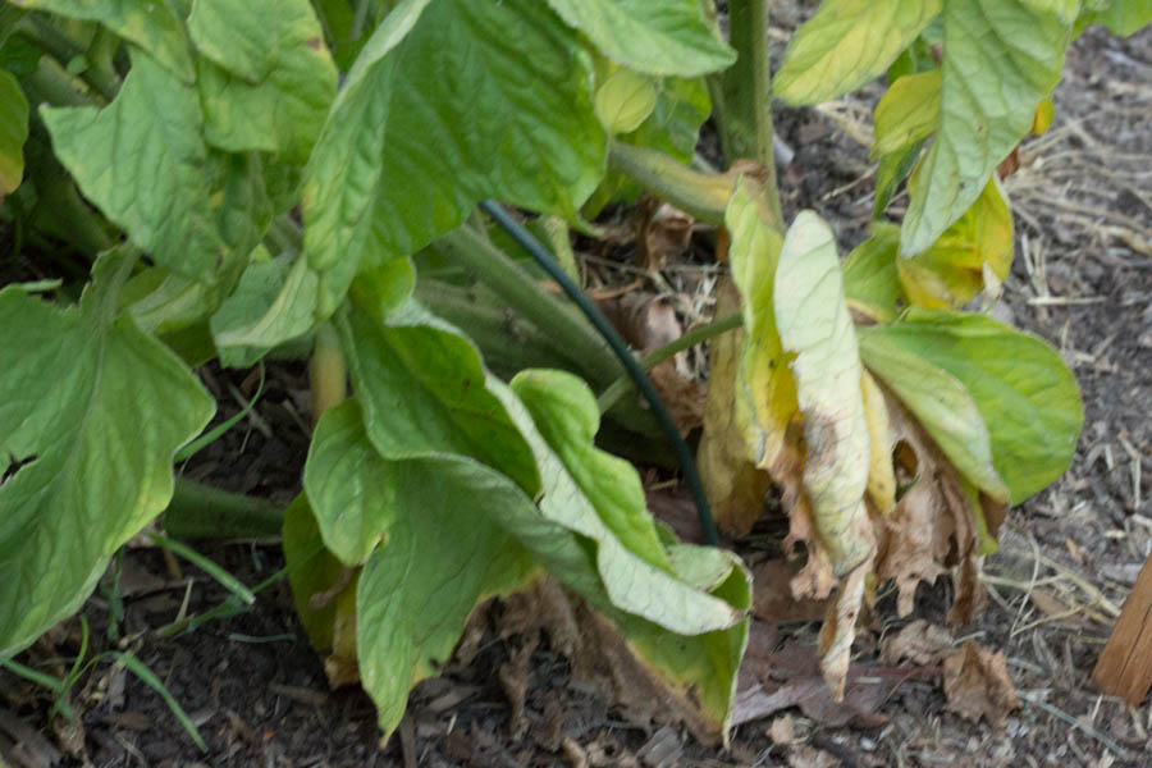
Question: The black drip irrigation tubing at [618, 351] to the yellow leaf at [826, 388], how far?
Answer: 11.1cm.

Question: In this picture, how far from the camera is the fallen dead leaf at [979, 685]?
Answer: 71.5cm.

Question: What depth does the camera see the plant stem at [534, 304] at?
Answer: 70.6cm.

Question: What's the distance to pixel [159, 209] from the camera position?
Answer: 53.7cm.

Question: Q: distance between pixel [1132, 393] and the dried brown leaf at [929, 524]?
Answer: 18.9cm.

